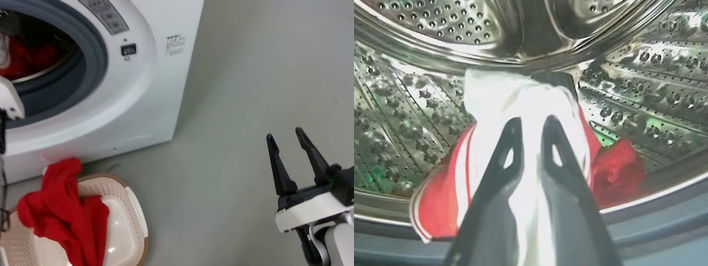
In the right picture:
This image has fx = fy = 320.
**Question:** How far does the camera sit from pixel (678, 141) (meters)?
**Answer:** approximately 0.260 m

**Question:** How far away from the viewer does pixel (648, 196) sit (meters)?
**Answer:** approximately 0.229 m

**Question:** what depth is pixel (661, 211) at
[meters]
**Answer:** approximately 0.218 m

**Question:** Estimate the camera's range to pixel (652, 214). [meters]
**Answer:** approximately 0.221 m

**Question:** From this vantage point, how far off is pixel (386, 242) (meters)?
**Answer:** approximately 0.198 m

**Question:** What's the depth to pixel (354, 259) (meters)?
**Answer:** approximately 0.183 m

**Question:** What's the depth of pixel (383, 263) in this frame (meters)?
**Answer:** approximately 0.190 m

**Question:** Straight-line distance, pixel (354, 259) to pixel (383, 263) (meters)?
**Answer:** approximately 0.016 m

